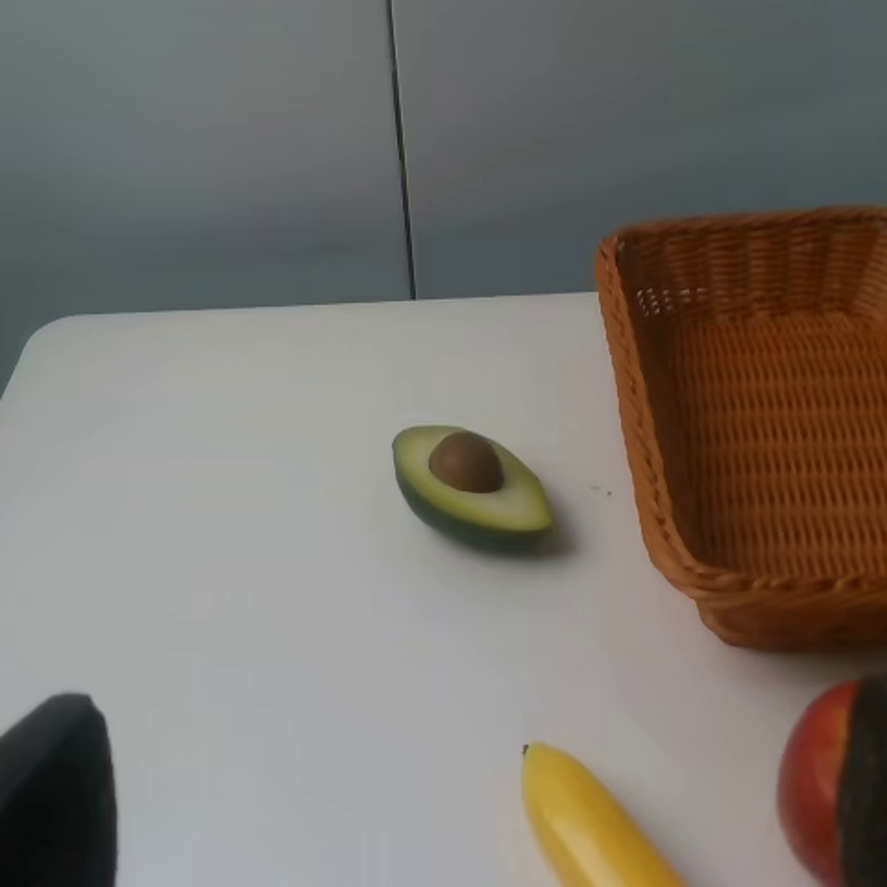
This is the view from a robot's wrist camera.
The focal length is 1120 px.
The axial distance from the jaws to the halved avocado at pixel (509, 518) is 38.7 cm.
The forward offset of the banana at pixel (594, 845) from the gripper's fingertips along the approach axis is 22.0 cm.
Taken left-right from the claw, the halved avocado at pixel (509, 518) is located 3.1 cm right.
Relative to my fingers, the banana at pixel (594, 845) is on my right.
